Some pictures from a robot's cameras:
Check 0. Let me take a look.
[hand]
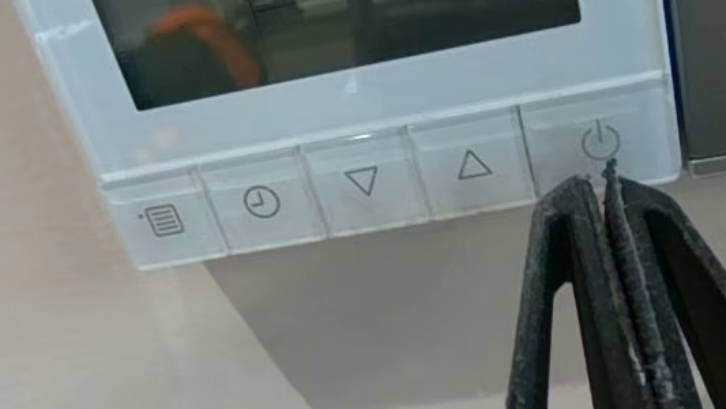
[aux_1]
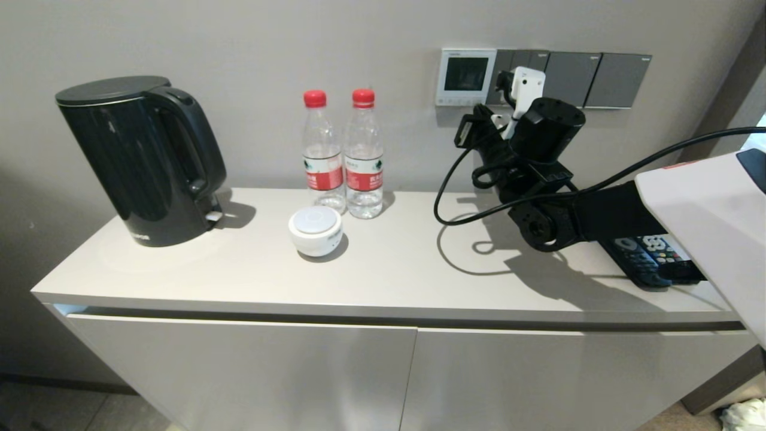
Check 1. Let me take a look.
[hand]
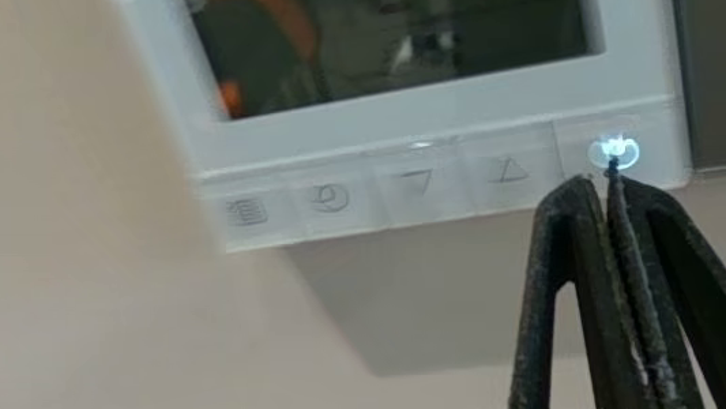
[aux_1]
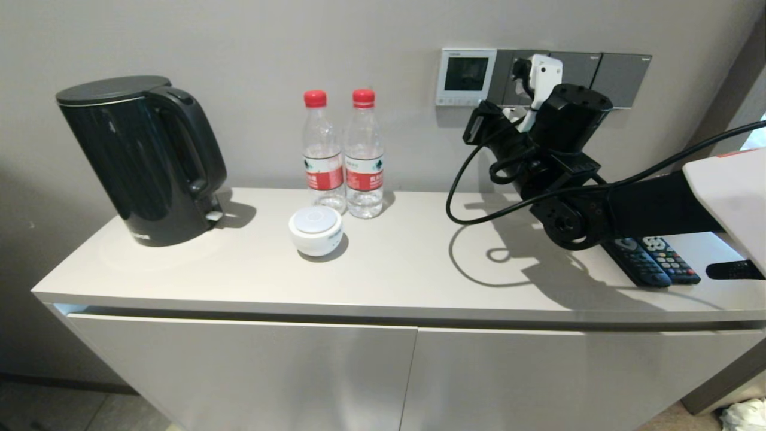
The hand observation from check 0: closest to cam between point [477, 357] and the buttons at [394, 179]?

buttons at [394, 179]

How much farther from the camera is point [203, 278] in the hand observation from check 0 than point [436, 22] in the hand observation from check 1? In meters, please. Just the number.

0.024

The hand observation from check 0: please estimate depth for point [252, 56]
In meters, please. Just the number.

0.122

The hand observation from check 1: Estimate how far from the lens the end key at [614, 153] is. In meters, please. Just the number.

0.136

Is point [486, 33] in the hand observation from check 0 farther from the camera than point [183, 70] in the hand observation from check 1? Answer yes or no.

no

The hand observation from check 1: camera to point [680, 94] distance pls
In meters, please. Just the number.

0.131

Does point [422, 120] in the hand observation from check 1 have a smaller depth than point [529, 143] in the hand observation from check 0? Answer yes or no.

no

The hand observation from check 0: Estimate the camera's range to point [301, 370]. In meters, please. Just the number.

0.164

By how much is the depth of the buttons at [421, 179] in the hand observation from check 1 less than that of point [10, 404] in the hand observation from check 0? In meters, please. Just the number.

0.032

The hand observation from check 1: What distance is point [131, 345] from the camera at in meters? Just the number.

0.202

